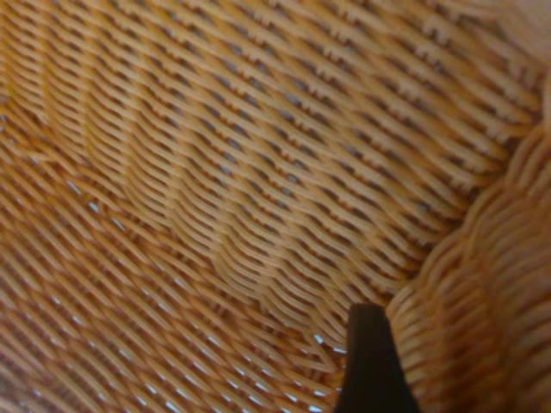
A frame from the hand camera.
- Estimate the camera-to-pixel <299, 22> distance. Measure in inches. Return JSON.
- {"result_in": 5.8}
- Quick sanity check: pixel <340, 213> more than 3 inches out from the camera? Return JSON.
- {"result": true}
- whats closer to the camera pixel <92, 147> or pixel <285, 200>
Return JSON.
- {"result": "pixel <285, 200>"}
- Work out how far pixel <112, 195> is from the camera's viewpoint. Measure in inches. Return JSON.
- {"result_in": 8.5}
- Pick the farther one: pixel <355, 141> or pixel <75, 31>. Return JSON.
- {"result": "pixel <75, 31>"}
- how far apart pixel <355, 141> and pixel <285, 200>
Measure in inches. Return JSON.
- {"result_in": 1.3}
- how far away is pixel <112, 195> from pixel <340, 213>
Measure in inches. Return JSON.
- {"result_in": 4.0}
